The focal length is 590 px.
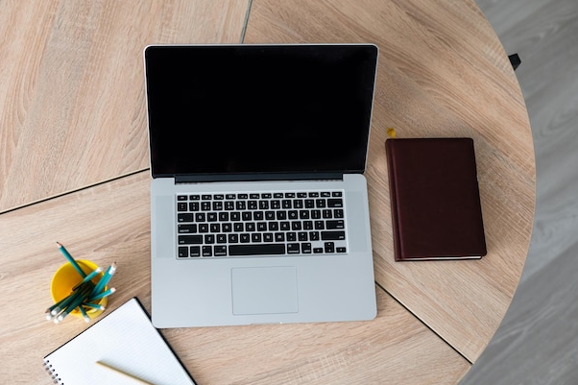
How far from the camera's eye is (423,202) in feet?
3.71

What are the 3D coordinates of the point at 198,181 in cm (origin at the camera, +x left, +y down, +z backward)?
(17, -2, -112)

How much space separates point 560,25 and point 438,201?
1.26 metres

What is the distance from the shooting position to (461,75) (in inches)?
48.1

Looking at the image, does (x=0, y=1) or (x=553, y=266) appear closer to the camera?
(x=0, y=1)

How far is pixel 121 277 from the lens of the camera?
3.59 ft

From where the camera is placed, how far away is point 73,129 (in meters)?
1.14

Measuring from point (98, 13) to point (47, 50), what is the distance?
0.13 m

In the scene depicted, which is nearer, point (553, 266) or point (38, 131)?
point (38, 131)

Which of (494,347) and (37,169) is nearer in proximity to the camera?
(37,169)

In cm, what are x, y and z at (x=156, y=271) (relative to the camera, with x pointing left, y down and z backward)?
(24, 15, -108)

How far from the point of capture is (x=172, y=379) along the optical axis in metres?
1.05

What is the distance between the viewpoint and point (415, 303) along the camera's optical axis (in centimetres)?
111

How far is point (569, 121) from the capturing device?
199 cm

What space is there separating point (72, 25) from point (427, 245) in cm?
83

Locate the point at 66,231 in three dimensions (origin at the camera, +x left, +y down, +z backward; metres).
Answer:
(0.42, 0.07, -1.10)

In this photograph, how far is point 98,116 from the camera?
115 centimetres

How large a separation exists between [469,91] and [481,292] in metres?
0.41

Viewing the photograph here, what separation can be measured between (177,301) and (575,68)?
163cm

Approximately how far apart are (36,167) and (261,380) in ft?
1.93

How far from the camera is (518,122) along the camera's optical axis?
1203mm
